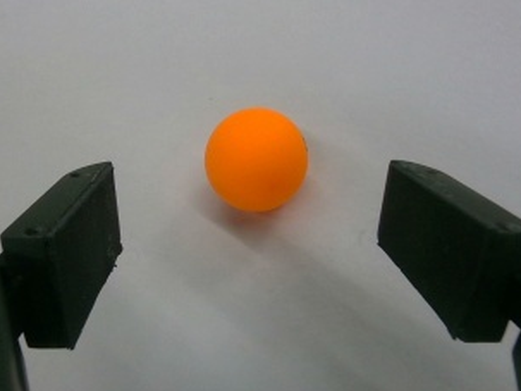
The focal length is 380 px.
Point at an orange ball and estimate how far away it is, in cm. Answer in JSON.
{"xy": [255, 159], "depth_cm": 13.2}
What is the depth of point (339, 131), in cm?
16.9
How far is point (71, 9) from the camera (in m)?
0.266
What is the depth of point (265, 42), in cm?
20.9
